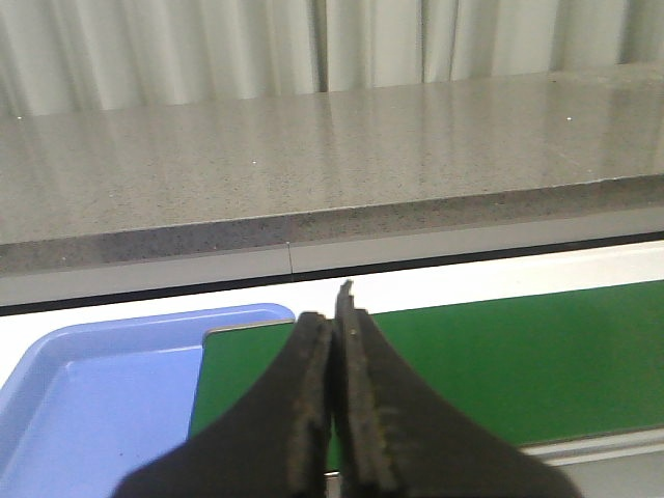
Of the spot at x=415, y=333 and the spot at x=86, y=282, the one with the larger depth is the spot at x=86, y=282.
Seen from the camera, the spot at x=322, y=59 lies at a depth of 115.9 cm.
Relative to the camera, the spot at x=92, y=58 sits at a depth of 107.1 cm.
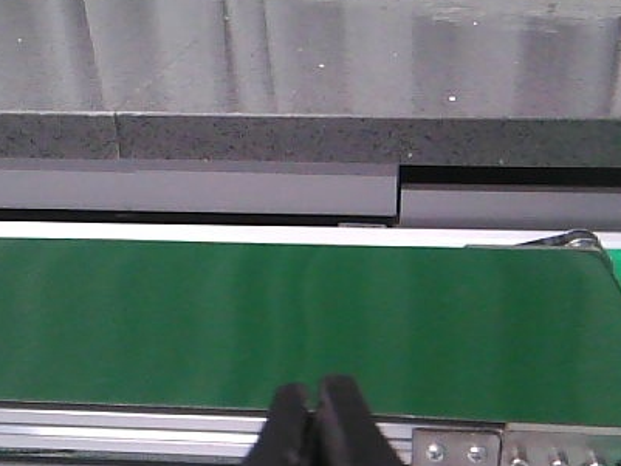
Of the spot at x=576, y=245 and the spot at x=222, y=403, the one with the larger depth is the spot at x=576, y=245.
Seen from the camera, the spot at x=558, y=157 lies at a depth of 57.7 cm.
Relative to the camera, the spot at x=84, y=290 sits at a depth of 39.1 cm.
